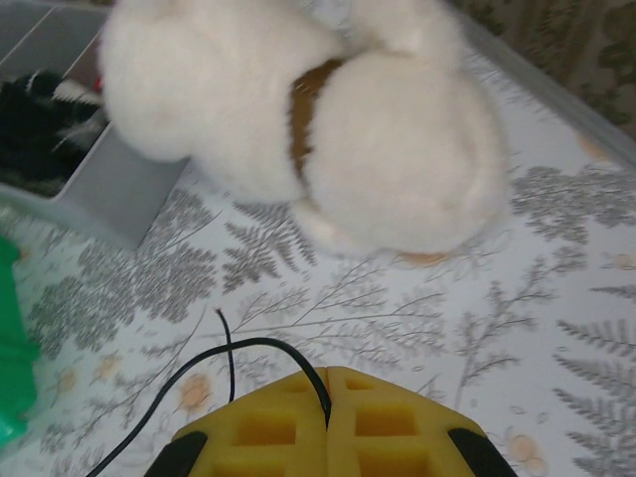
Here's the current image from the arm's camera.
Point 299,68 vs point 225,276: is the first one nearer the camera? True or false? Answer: True
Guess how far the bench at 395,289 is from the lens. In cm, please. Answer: No bench in view
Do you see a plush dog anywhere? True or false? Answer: True
